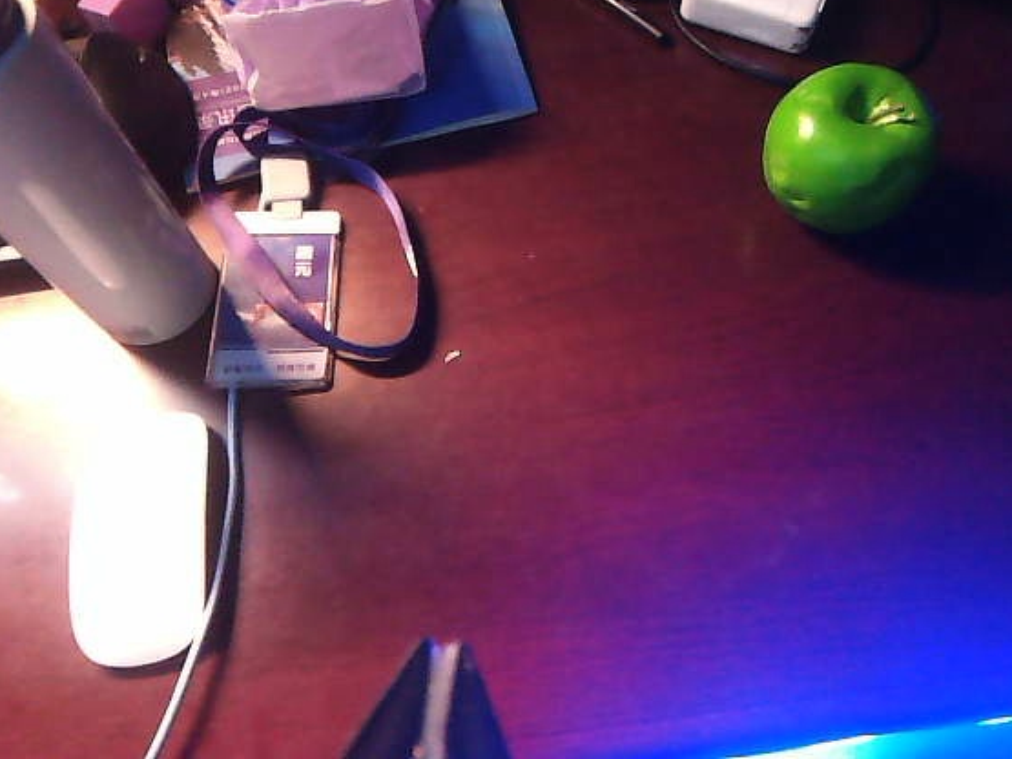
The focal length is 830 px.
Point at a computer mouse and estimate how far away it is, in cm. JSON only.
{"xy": [144, 93], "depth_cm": 46.0}
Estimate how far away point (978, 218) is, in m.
0.444
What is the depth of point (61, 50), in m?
0.299
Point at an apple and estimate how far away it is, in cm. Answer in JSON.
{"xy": [848, 146], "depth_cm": 38.4}
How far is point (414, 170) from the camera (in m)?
0.476
